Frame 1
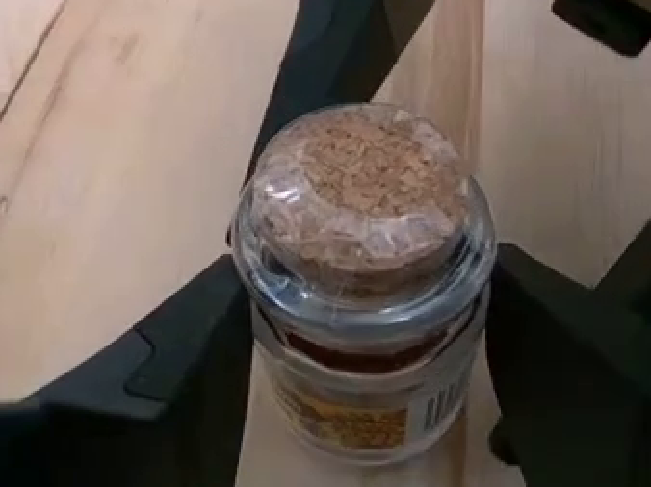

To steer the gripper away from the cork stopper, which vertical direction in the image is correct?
down
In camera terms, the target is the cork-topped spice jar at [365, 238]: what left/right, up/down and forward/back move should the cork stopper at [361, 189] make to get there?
right by 0.0 inches, then down by 0.2 inches, then back by 0.2 inches
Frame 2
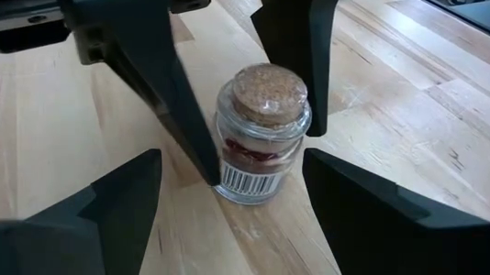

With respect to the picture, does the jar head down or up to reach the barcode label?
down
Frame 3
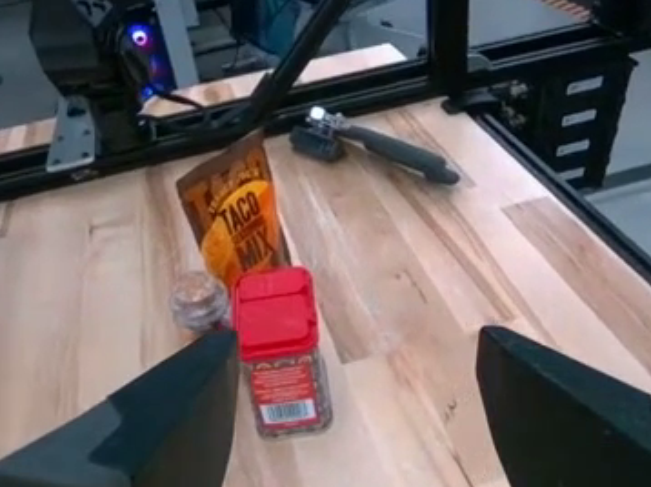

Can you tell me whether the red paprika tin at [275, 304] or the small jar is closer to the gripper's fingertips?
the red paprika tin
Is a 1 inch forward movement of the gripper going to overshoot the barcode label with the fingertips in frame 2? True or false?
true
